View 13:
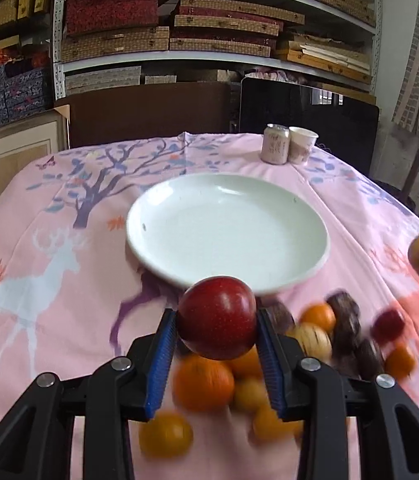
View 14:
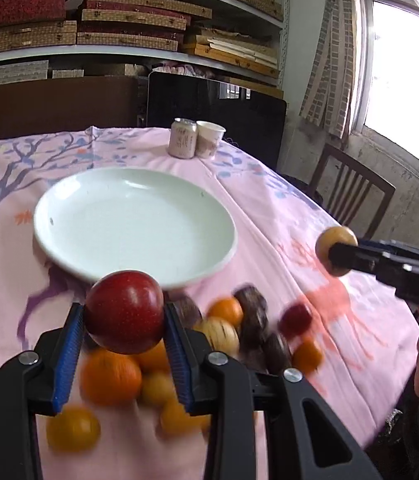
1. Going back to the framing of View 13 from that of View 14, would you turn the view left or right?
Left
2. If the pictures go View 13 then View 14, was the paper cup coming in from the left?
No
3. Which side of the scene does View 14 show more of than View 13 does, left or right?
Right
